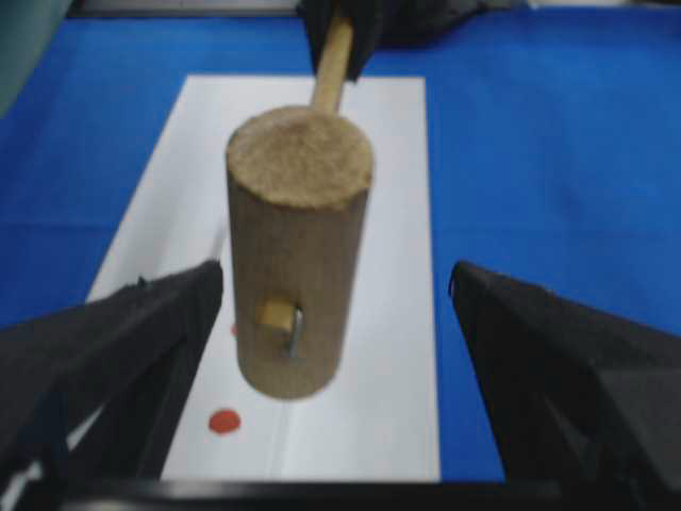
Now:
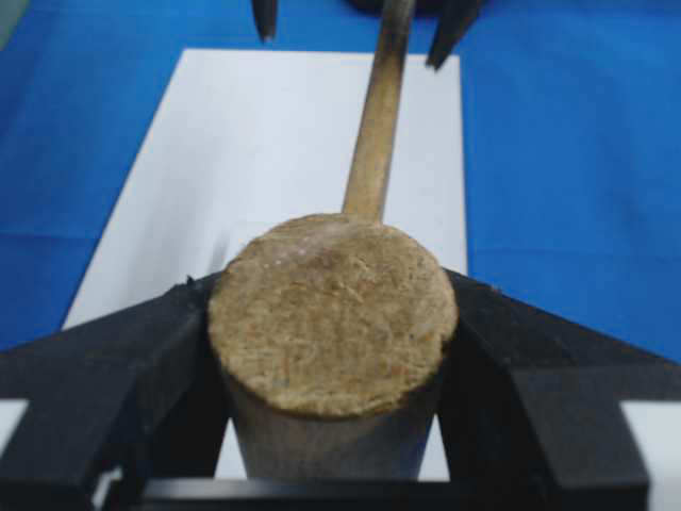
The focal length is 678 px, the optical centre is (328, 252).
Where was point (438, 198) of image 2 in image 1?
[407, 189]
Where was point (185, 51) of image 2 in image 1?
[188, 76]
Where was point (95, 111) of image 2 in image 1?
[110, 125]
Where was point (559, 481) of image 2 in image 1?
on the gripper
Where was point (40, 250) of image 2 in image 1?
[68, 235]
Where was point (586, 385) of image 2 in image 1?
on the gripper
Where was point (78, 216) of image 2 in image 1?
[99, 208]
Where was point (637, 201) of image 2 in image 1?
[574, 190]
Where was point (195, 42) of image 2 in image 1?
[197, 70]
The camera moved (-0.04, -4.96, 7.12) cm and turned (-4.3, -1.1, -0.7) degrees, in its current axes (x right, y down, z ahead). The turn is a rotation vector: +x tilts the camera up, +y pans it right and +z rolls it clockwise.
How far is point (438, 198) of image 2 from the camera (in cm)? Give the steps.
In image 1: (407, 189)
Lens distortion: small
Corrected for the turn = (407, 189) rotated by (4.3, 1.1, 0.7) degrees = (422, 138)
Parallax in y = 138 - 198 = -60 px
Pixels from centre = 138 - 252 = -114 px
Depth = (focal length * move down - pixels from centre * move ahead) / parallax = (678 * (-4.96) - (-114) * 7.12) / (-60) = (-3362.88 - (-811.68)) / (-60) = -2551.2 / (-60) = 42.5 cm
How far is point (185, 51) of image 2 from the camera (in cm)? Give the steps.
In image 1: (188, 76)
Lens distortion: small
Corrected for the turn = (188, 76) rotated by (4.3, 1.1, 0.7) degrees = (201, 20)
Parallax in y = 20 - 51 = -31 px
Pixels from centre = 20 - 252 = -232 px
Depth = (focal length * move down - pixels from centre * move ahead) / parallax = (678 * (-4.96) - (-232) * 7.12) / (-31) = (-3362.88 - (-1651.84)) / (-31) = -1711.04 / (-31) = 55.2 cm
